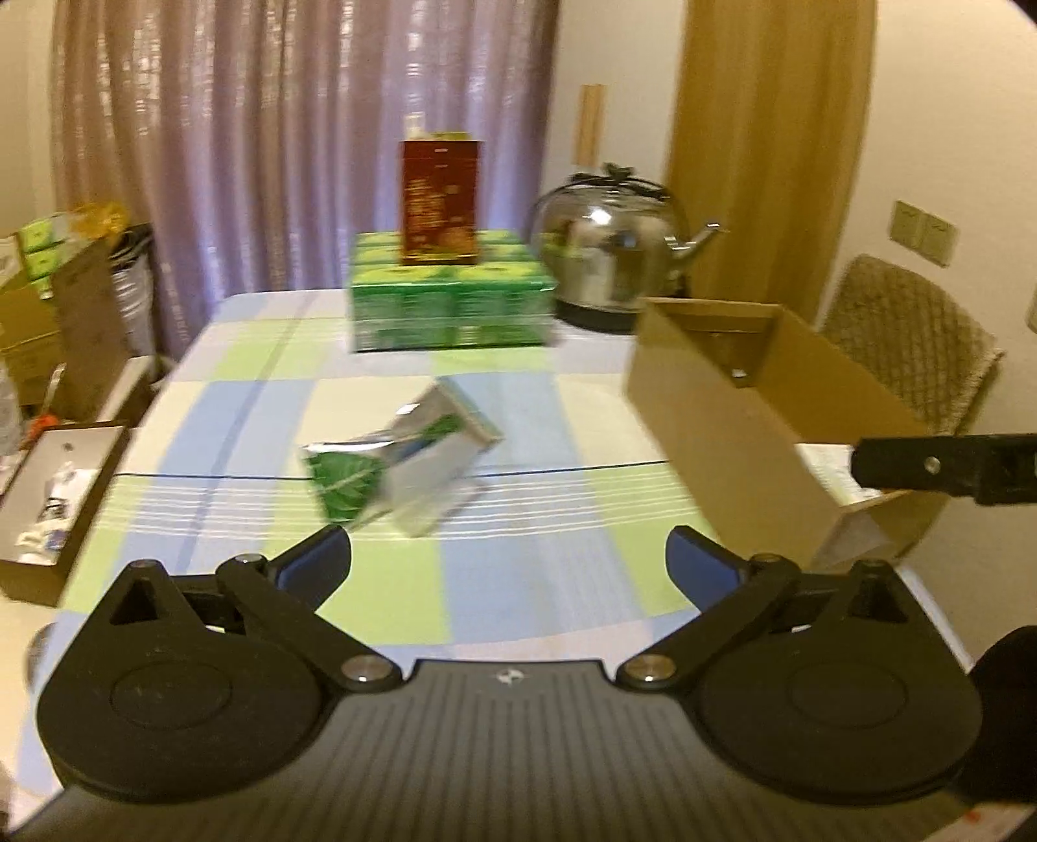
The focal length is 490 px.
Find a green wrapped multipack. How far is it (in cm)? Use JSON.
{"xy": [451, 302], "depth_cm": 58.8}
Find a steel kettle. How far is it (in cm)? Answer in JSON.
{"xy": [613, 250], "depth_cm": 67.0}
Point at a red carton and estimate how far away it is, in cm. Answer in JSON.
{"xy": [441, 201], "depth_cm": 56.3}
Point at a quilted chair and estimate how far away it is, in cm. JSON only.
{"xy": [908, 350], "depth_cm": 68.3}
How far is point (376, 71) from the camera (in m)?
1.180
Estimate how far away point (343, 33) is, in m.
1.062
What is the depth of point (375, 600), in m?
0.324
